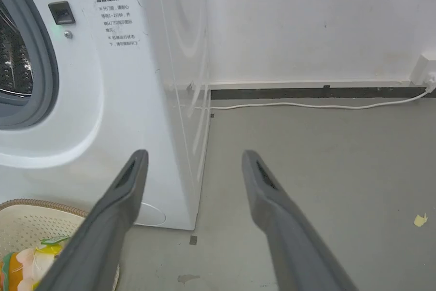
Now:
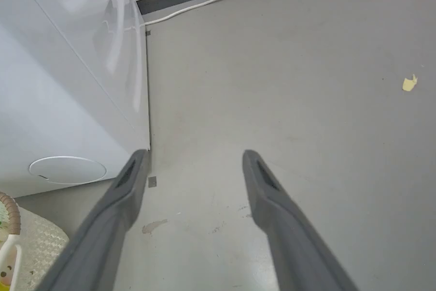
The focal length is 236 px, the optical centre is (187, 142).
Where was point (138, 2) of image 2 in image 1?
[211, 91]
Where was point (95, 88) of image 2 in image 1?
[186, 167]
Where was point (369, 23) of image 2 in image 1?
[395, 158]
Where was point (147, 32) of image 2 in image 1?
[211, 115]
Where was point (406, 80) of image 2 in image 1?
[418, 217]
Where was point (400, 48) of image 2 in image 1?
[418, 186]
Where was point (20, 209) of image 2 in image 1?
hidden
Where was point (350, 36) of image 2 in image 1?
[377, 164]
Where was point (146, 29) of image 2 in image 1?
[211, 112]
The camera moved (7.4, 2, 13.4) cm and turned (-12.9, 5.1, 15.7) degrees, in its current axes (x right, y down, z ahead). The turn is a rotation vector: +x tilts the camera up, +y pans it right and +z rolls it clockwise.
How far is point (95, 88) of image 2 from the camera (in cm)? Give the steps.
Same point in image 1: (186, 167)
Lens distortion: small
Corrected for the turn = (186, 167) rotated by (12.9, -5.1, -15.7) degrees = (165, 116)
Shift in x = 165 - 95 = 70 px
Pixels from centre = 165 - 187 = -22 px
Depth = (focal length * move right - pixels from centre * move ahead) / shift = (236 * 7.4 - (-22) * 13.4) / 70 = (1746.4 - (-294.8)) / 70 = 2041.2 / 70 = 29.2 cm
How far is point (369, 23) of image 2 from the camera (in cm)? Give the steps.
Same point in image 1: (395, 158)
Lens distortion: too large to triangulate
Depth ≈ 50.4 cm
